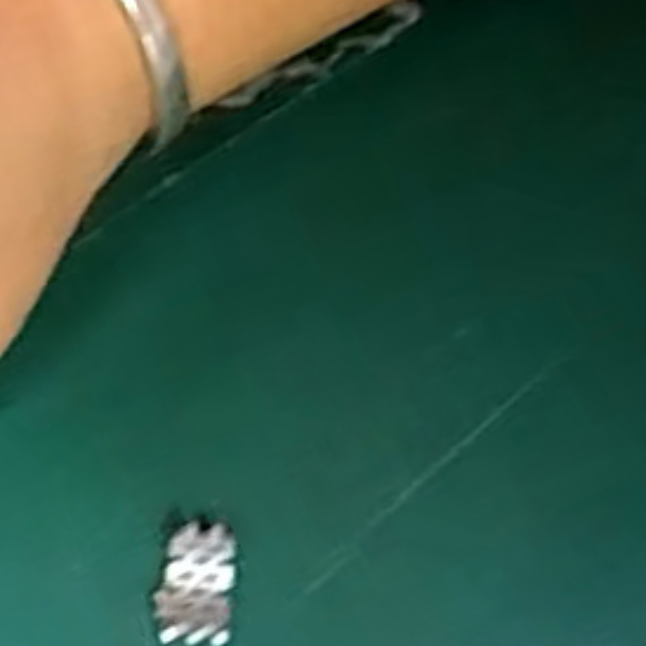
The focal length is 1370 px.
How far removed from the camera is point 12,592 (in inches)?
8.36

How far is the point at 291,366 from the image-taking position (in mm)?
232

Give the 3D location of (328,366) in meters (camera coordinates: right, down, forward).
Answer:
(0.001, 0.007, 0.232)

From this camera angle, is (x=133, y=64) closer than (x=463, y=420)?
Yes

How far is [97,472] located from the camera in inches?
8.64

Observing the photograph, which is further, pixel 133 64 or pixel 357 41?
pixel 357 41

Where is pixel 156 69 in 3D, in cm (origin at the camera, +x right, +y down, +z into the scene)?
(-2.4, -3.7, 19.6)

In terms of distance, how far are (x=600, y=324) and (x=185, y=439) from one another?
0.254ft

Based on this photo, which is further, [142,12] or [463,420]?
[463,420]

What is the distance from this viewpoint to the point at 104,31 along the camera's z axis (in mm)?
188

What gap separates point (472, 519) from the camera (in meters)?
0.227

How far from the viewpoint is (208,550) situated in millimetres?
212

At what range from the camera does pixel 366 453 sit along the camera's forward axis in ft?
0.745

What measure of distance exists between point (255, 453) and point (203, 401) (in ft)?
0.041

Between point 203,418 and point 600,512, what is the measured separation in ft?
0.220

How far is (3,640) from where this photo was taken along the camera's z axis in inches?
8.26

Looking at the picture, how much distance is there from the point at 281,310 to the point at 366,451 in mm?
29

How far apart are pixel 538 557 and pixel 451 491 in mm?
17

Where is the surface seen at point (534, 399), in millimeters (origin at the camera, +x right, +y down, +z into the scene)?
(36, 13, 234)

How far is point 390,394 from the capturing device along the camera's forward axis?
231mm
